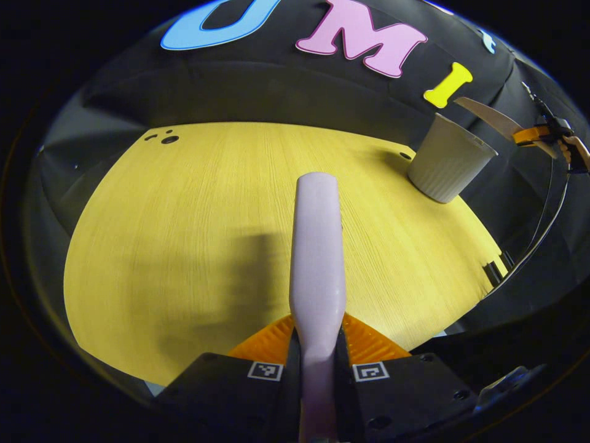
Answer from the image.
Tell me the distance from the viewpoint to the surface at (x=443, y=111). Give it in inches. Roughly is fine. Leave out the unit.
19

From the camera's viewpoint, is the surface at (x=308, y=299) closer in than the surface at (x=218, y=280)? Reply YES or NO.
YES

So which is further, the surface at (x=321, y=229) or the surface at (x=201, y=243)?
surface at (x=201, y=243)

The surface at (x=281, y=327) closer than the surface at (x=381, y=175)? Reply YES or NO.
YES

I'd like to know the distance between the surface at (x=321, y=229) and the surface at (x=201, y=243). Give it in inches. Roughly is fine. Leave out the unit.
8

